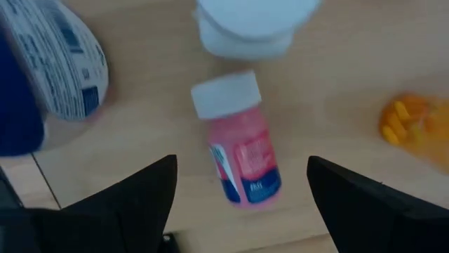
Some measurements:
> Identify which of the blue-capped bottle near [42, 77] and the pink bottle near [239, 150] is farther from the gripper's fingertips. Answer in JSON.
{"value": "blue-capped bottle"}
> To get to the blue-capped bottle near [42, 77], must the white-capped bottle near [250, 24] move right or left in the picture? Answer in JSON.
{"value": "left"}
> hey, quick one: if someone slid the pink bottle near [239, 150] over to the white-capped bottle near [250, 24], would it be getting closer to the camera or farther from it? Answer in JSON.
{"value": "closer"}
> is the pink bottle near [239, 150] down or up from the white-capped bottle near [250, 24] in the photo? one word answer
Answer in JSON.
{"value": "down"}
